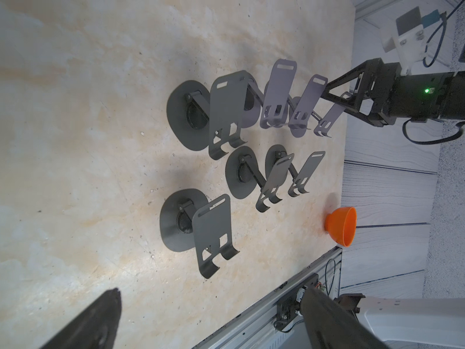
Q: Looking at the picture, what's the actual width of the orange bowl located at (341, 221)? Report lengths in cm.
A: 9.3
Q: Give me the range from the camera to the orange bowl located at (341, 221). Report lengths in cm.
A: 54.7
